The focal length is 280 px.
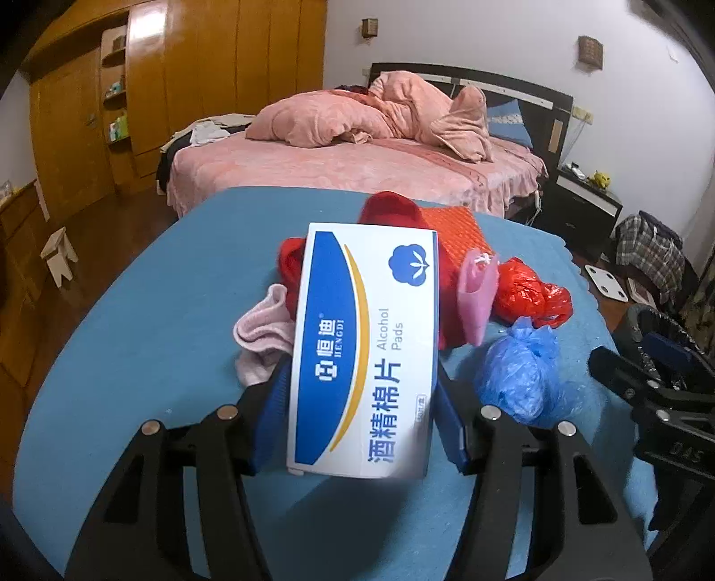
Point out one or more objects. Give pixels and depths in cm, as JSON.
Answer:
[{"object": "crumpled red plastic bag", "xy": [529, 291], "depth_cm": 19.7}, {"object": "blue cloth-covered table", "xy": [148, 322], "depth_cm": 19.2}, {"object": "pink folded paper bag", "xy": [478, 294], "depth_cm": 15.4}, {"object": "pale pink sock", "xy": [262, 333], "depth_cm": 13.9}, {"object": "knotted blue plastic bag", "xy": [520, 371], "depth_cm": 13.9}]

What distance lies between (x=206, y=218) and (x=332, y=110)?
68.5 cm

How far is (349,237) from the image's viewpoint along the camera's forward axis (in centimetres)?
11.4

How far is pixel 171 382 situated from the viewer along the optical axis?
6.08 inches

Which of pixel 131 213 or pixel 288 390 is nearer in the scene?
pixel 288 390

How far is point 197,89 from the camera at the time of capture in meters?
1.787

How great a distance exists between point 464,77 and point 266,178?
6.982 feet

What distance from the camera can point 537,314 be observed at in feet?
0.650

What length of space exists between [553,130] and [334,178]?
1.870 meters

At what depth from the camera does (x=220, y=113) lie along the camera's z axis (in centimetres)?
215.1

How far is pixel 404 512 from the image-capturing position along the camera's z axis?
10.9 centimetres

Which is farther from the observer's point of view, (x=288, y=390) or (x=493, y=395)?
(x=493, y=395)

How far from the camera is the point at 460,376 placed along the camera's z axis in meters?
0.178

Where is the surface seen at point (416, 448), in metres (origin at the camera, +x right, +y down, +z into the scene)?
(0.021, 0.058, 0.090)

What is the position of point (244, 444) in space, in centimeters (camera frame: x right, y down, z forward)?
(-3.3, 4.3, 6.5)

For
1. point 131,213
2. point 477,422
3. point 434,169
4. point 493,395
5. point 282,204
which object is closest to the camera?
point 477,422

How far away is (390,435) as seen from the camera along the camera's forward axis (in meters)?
0.092

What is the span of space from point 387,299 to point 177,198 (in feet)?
4.605
